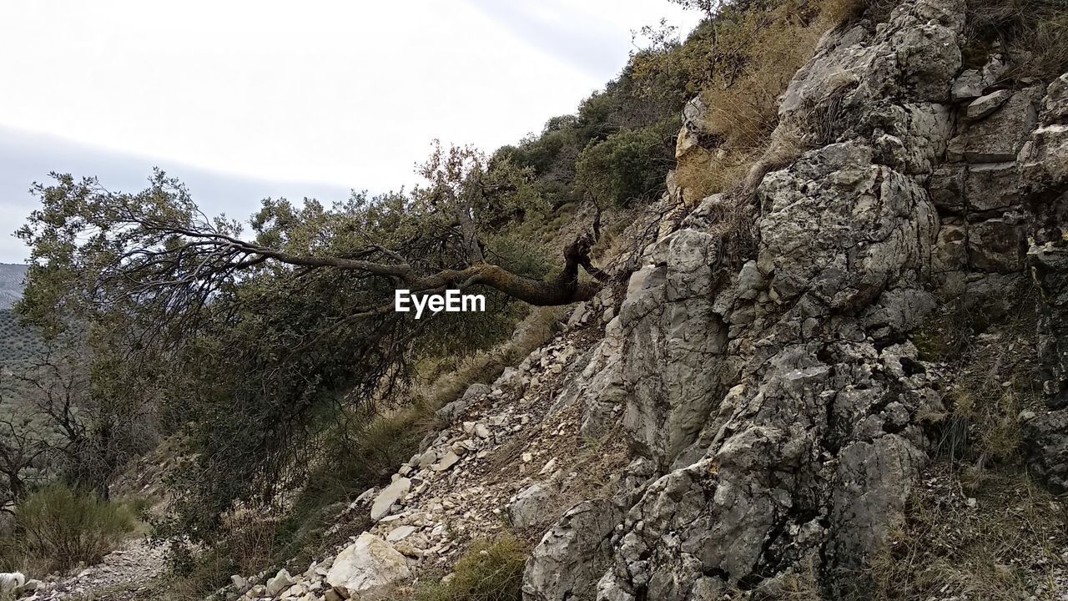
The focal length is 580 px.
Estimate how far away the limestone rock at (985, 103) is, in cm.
372.7
